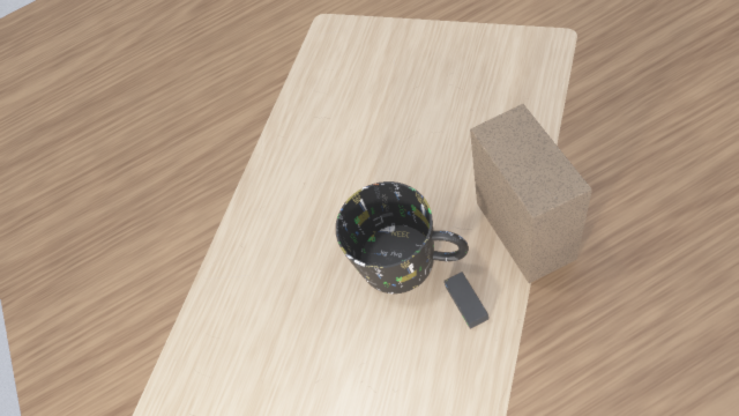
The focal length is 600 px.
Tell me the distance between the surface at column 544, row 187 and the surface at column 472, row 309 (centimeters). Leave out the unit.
15.1
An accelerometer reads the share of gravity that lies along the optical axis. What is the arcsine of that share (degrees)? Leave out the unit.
58
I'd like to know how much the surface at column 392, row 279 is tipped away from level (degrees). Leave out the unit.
85
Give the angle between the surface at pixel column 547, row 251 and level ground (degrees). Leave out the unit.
90
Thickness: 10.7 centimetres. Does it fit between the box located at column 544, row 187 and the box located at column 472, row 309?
no
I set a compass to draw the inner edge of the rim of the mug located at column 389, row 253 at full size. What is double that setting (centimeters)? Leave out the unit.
9.2
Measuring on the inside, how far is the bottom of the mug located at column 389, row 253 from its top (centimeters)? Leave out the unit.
7.7
